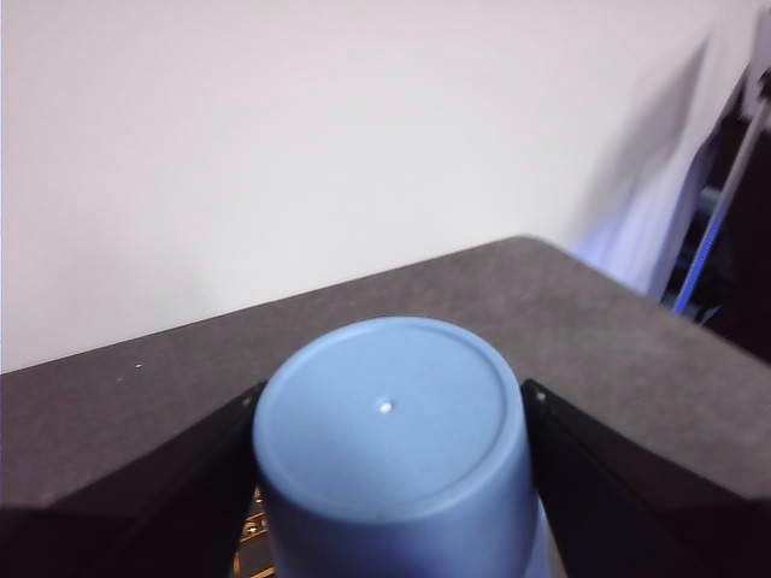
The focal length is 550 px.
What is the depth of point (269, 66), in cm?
64.4
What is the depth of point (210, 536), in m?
0.099
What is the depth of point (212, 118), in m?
0.638
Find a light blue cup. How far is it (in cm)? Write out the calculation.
Location: (392, 452)
Edge pixels: (254, 447), (527, 447)
Size in the image = 527 − 254 = 273 px
Actual size ≈ 5.1 cm
Distance = focal length × actual size ÷ size in the image = 550 × 5.1 ÷ 273 = 10.3 cm
